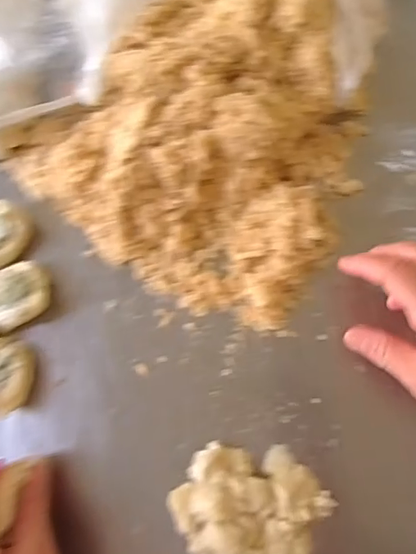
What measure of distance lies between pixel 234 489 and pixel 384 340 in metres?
0.144

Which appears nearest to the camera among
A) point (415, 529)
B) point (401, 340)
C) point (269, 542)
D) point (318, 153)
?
point (401, 340)

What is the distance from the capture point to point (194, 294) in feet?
1.367

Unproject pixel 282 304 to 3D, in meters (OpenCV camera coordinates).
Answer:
(0.059, 0.018, 0.400)

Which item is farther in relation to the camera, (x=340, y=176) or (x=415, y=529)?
(x=415, y=529)

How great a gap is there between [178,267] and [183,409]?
0.349 ft

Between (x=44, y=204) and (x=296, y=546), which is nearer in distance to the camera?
(x=296, y=546)

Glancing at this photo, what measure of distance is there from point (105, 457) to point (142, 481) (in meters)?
0.059

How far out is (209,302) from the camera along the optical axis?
0.416 m

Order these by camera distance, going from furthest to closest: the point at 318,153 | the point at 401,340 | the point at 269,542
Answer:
the point at 318,153 → the point at 269,542 → the point at 401,340

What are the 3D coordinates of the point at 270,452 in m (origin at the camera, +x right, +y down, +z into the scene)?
(0.047, 0.123, 0.393)

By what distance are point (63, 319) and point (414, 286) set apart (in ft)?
0.899

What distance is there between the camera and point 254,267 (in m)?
0.411

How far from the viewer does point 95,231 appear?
1.412 ft

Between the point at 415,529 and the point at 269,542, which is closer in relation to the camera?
the point at 269,542

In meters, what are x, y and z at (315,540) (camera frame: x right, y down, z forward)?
(0.101, 0.235, 0.511)

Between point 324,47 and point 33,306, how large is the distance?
12.29 inches

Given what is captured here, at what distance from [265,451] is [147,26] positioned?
1.189ft

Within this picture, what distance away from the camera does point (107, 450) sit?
407 mm

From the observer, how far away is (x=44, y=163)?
0.422m

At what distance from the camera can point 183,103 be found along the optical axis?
37.5 centimetres

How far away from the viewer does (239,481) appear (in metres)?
0.378

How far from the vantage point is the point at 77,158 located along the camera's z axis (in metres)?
0.410
